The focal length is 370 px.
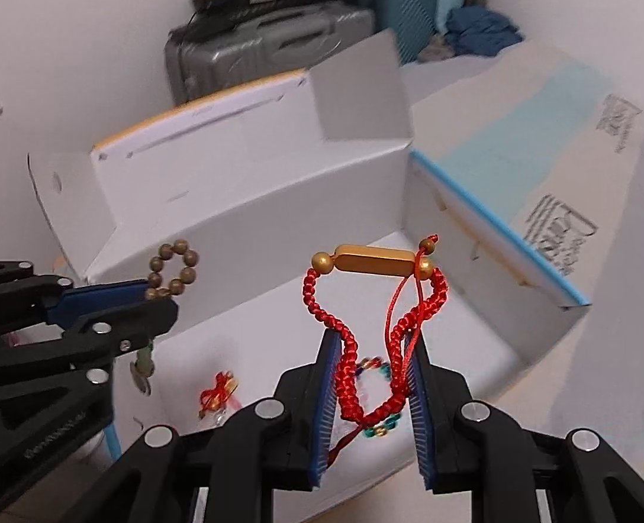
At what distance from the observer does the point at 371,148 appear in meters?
0.35

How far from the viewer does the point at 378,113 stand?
1.218ft

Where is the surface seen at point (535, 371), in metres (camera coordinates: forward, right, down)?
(0.303, 0.206, 0.112)

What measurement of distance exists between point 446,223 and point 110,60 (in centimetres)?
78.3

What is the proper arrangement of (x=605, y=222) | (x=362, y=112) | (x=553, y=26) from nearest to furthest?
(x=362, y=112) < (x=605, y=222) < (x=553, y=26)

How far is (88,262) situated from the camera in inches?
11.27

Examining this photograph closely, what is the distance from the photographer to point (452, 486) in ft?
0.21

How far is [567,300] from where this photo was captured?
228mm

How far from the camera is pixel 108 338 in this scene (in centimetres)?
11.4

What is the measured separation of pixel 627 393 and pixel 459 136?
484 millimetres

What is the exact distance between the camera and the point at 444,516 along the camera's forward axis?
0.759ft

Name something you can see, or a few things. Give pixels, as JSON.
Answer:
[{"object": "red braided cord bracelet", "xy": [376, 328]}]

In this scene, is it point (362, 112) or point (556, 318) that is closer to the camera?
point (556, 318)

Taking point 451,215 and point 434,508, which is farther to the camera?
point 451,215

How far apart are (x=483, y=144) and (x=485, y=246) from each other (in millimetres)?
355

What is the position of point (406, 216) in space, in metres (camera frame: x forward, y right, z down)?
(0.403, 0.096, -0.051)

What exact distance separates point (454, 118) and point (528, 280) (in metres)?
0.46

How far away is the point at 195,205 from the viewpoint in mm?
460
